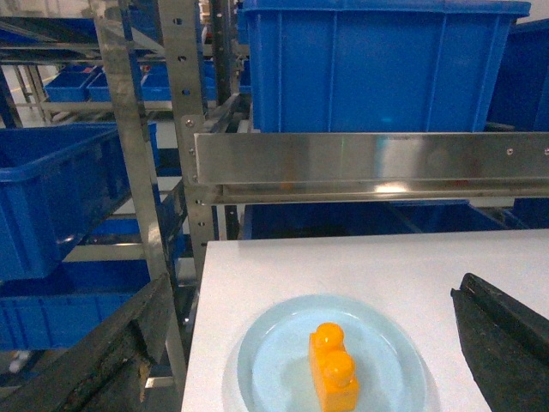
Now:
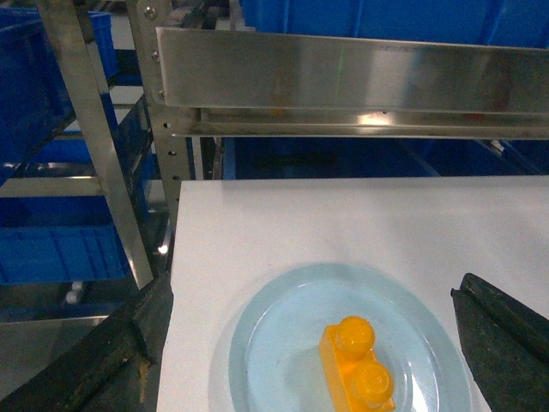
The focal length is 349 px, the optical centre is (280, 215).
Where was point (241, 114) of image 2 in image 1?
[252, 188]
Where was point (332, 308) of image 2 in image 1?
hidden
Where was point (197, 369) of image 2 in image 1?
[214, 371]
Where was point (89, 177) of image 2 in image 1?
[136, 244]
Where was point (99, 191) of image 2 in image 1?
[142, 256]
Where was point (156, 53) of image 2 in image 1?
[192, 150]
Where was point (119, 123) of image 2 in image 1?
[162, 201]
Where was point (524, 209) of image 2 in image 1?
[491, 257]
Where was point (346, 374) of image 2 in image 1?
[322, 362]
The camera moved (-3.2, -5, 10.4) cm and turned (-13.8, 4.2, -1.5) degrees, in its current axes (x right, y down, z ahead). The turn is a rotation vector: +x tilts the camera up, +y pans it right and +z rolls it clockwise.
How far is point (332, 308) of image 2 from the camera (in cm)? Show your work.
Same point in image 1: hidden, so can't triangulate
Depth: about 31.0 cm
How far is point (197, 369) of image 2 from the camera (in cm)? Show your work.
Same point in image 1: (214, 371)
Lens distortion: small
Without the rotation = (214, 371) rotated by (13.8, -4.2, 1.5) degrees = (190, 278)
Parallax in y = 278 - 369 = -91 px
Pixels from centre = 278 - 215 = 63 px
Depth = (focal length * move down - pixels from centre * move ahead) / parallax = (349 * (-5) - 63 * 10.4) / (-91) = (-1745 - 655.2) / (-91) = -2400.2 / (-91) = 26.4 cm
